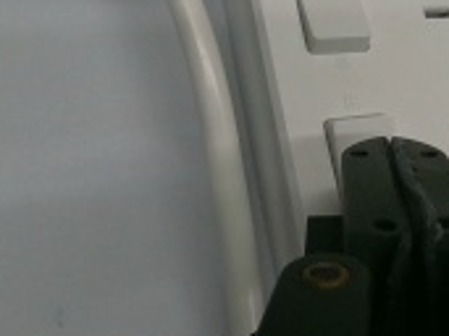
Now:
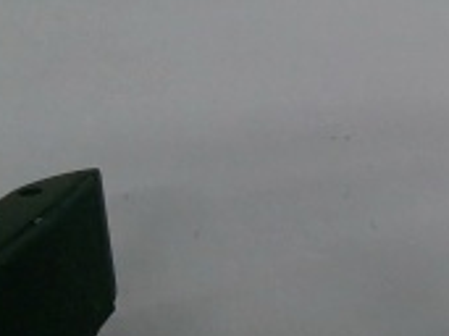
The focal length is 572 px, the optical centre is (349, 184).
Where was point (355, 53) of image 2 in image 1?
out of view
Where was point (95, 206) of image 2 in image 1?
on the gripper
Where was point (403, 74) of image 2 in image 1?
out of view
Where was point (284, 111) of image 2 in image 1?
out of view
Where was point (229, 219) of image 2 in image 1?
out of view
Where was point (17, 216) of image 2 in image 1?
on the gripper
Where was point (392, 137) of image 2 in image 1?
out of view
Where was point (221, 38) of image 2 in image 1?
out of view
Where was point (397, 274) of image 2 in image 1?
out of view
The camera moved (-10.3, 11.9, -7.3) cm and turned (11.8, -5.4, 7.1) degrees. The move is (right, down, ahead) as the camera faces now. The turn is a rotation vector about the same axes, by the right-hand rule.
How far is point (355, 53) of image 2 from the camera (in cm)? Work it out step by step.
Match in image 1: out of view, so can't triangulate
Depth ≈ 15.3 cm
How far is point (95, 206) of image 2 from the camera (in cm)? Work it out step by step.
Match in image 1: it moves with the camera, so can't triangulate
Depth ≈ 8.2 cm
